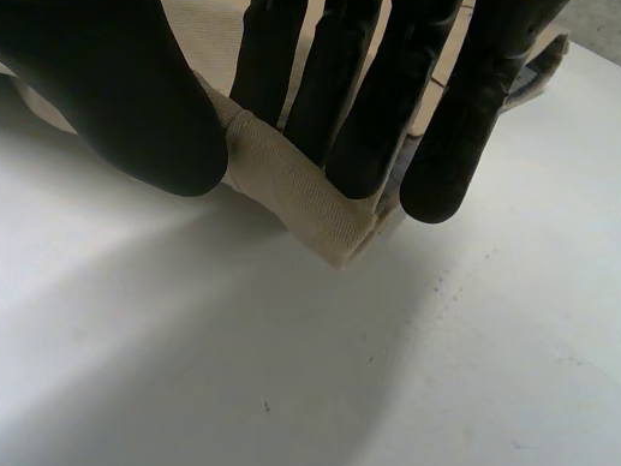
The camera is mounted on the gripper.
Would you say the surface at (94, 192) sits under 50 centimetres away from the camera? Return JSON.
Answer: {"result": true}
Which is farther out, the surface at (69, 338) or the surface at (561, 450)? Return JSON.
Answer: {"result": "surface at (561, 450)"}
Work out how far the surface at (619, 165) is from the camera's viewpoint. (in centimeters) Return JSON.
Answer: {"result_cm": 44.0}
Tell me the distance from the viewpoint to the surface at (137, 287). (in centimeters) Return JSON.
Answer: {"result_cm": 24.0}
